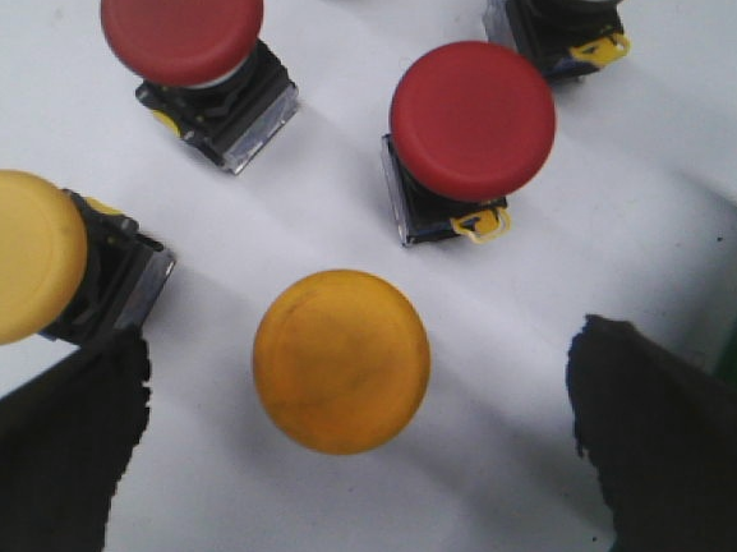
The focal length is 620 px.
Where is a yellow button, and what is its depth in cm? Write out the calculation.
Pixel: (341, 362)
Edge pixels: (312, 274), (370, 448)
Apparent size = √((370 − 312)² + (448 − 274)²) = 183 px
True size ≈ 3.8 cm
Depth = focal length × true size / apparent size = 620 × 3.8 / 183 = 12.9 cm
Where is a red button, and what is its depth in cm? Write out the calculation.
Pixel: (473, 116)
Edge pixels: (390, 122), (554, 122)
Apparent size = 554 − 390 = 164 px
True size ≈ 3.8 cm
Depth = focal length × true size / apparent size = 620 × 3.8 / 164 = 14.4 cm
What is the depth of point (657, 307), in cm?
20.8
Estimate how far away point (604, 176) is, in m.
0.218
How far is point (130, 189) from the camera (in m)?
0.214
